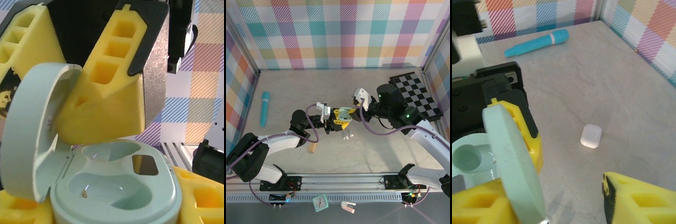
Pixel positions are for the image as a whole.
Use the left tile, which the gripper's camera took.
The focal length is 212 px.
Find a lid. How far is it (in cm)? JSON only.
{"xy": [32, 132], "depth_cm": 5.7}
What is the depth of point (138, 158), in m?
0.087
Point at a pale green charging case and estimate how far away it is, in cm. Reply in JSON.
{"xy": [115, 186], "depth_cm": 7.3}
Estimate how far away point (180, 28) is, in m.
0.119
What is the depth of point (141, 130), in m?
0.089
